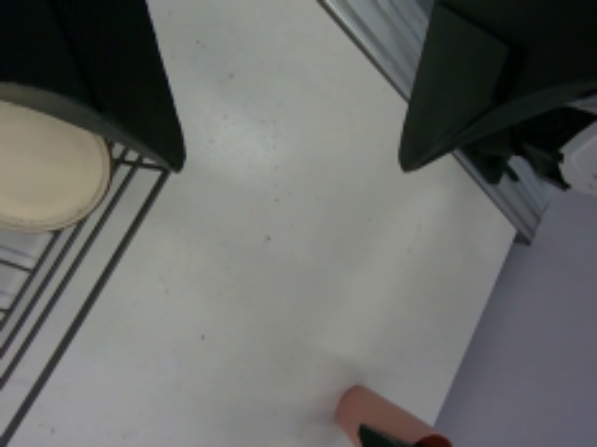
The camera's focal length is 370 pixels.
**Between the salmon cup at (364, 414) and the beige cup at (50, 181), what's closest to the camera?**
the beige cup

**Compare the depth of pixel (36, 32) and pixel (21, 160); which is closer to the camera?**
pixel (36, 32)

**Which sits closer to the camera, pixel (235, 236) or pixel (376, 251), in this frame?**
pixel (235, 236)

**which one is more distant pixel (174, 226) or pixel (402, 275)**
pixel (402, 275)

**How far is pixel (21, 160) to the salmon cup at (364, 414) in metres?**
0.425 m

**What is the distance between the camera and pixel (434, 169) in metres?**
0.500 m

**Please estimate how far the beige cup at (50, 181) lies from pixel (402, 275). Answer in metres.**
0.437 m

